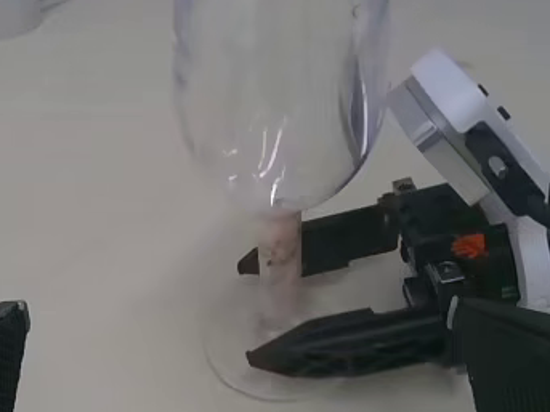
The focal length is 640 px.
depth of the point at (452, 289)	0.242 metres.
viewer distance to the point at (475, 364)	0.099 metres.
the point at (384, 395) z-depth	0.260 metres.
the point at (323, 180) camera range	0.209 metres.
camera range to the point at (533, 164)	0.226 metres.
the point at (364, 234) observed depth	0.301 metres.
